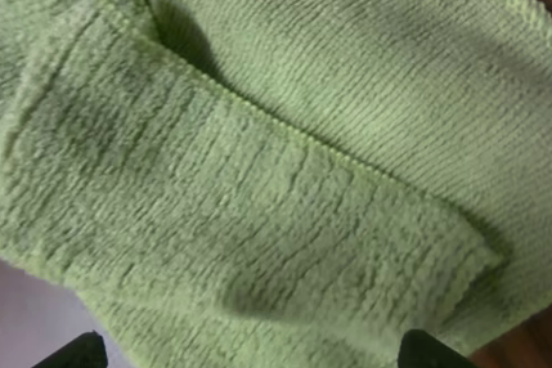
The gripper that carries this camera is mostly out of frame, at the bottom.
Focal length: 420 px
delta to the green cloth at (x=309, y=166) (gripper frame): right: 2 centimeters, up: 3 centimeters, forward: 5 centimeters
